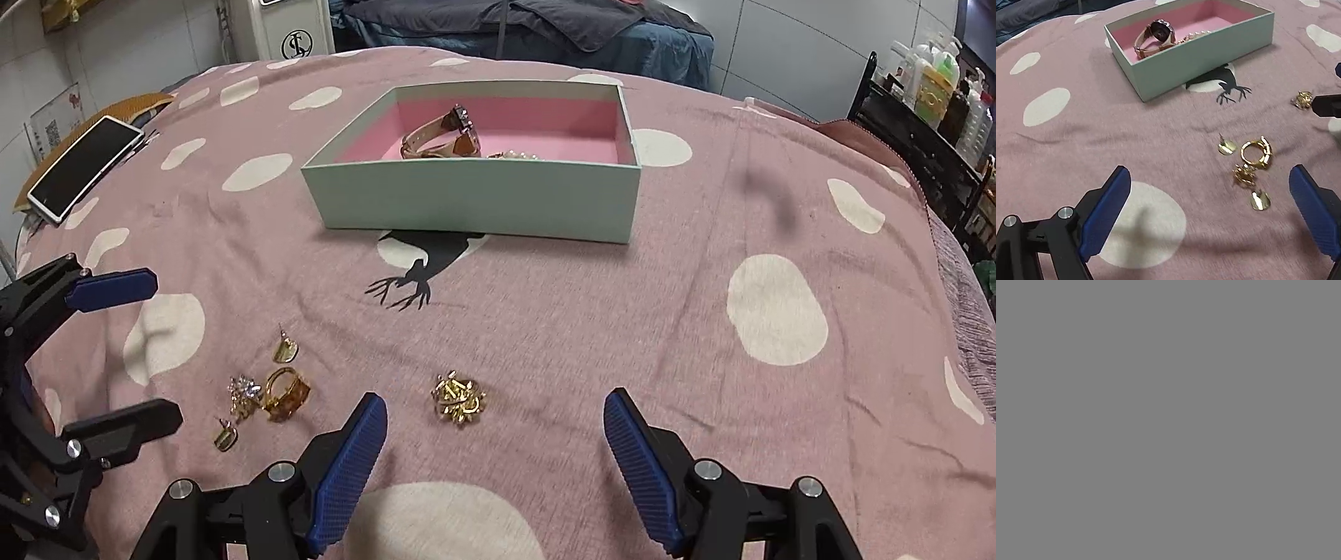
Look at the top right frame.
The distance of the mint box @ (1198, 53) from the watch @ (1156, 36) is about 119 mm.
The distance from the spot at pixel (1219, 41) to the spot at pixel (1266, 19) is 78 mm.
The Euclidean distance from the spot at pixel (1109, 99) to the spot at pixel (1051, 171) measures 103 mm.
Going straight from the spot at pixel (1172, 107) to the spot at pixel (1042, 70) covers 241 mm.
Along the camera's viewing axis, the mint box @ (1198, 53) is 221 mm out.
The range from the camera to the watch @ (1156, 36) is 306 mm.
